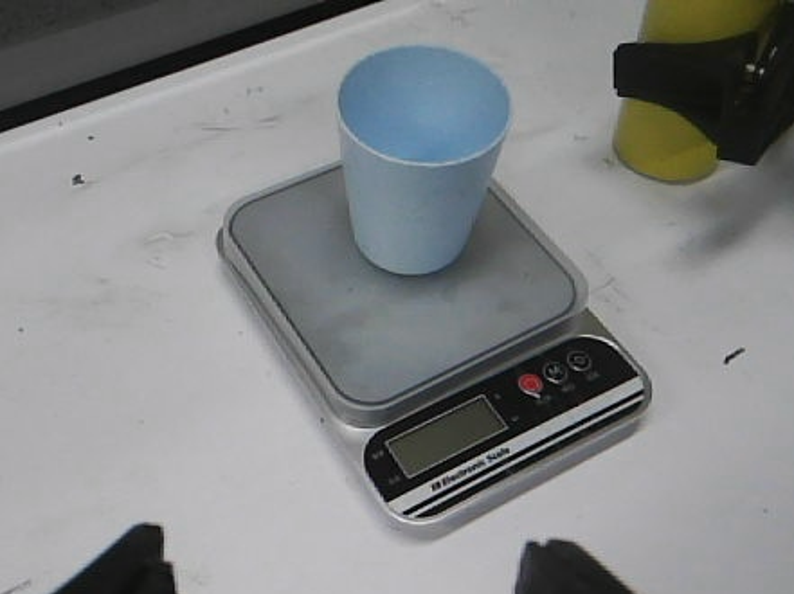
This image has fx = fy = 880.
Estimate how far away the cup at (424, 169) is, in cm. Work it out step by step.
Actual size ≈ 10.1 cm
Edge pixels: (424, 45), (424, 272)
Apparent size = 272 - 45 = 227 px
Distance from the camera = focal length * actual size / apparent size = 880 * 10.1 / 227 = 39.2 cm
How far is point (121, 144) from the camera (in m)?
0.53
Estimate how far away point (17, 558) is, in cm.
38.5
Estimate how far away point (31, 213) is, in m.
0.50
